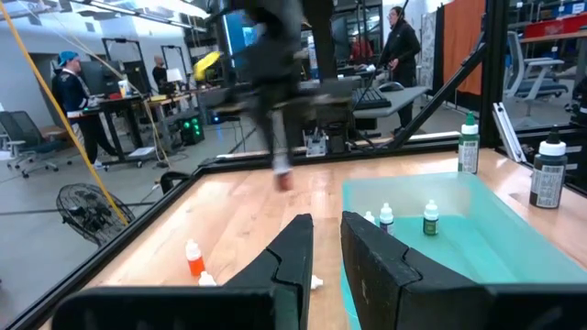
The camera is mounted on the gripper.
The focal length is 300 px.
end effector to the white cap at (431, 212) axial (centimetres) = 25.7
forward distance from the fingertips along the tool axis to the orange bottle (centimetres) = 23.1
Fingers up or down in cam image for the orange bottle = down
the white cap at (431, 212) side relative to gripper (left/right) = right
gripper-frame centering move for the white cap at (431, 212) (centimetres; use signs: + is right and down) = (17.0, 13.5)
